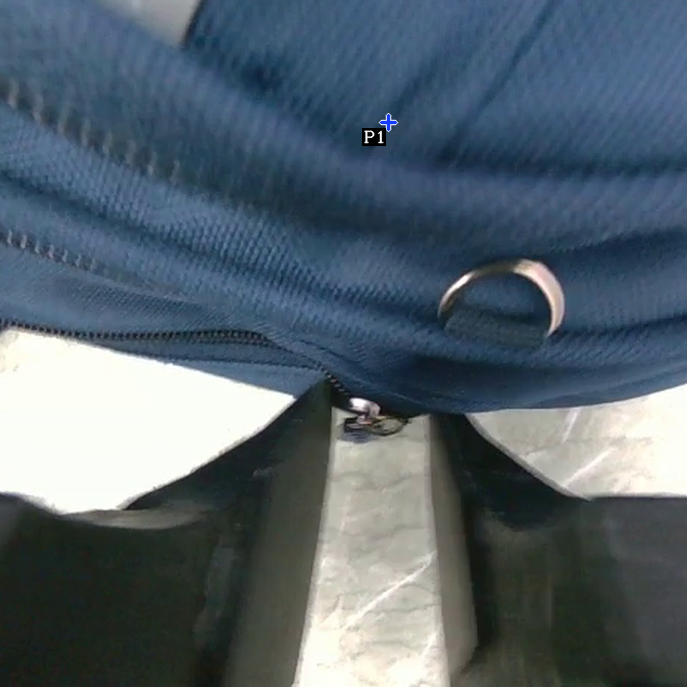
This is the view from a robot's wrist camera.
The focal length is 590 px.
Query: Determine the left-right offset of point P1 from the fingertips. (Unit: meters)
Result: 0.004 meters right
